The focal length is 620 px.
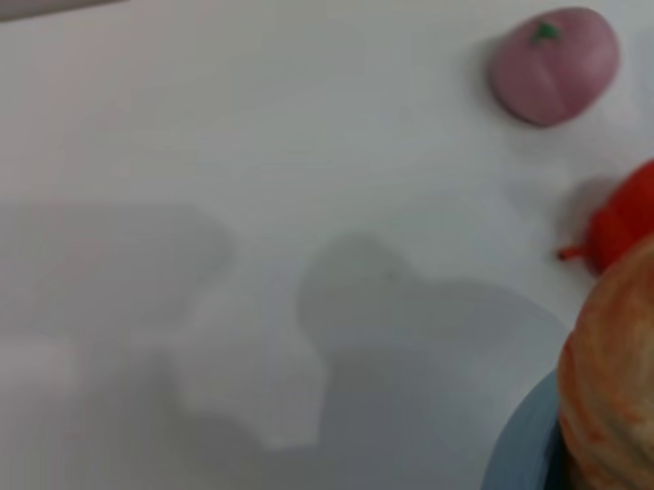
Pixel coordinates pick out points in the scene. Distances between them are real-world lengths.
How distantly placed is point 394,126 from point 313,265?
0.09 metres

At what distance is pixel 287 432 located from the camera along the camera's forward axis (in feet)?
0.79

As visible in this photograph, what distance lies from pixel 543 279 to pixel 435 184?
0.07 meters

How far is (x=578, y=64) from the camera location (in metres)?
0.32

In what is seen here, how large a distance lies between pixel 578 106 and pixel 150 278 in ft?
0.78

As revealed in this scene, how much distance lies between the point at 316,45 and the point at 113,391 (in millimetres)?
197

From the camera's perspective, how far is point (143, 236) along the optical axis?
252 millimetres

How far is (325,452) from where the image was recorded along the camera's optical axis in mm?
241

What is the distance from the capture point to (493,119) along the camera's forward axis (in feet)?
1.12

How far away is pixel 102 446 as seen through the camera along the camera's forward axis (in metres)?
0.22

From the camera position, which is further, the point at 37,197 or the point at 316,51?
the point at 316,51

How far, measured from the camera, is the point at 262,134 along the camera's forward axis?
290 millimetres

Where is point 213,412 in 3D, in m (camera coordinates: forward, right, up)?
(0.233, -0.040, -0.062)

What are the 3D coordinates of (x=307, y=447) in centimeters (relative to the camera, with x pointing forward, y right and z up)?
(23.9, -0.5, -7.7)

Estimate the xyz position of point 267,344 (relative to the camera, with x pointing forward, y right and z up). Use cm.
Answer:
(25.0, -2.1, -3.9)

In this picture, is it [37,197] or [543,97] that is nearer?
[37,197]

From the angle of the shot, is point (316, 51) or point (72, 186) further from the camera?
point (316, 51)

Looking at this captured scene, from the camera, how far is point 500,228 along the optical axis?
312mm

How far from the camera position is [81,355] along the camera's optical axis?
22.7cm

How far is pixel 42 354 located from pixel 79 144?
8.9 centimetres

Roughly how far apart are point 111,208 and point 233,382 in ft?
0.28
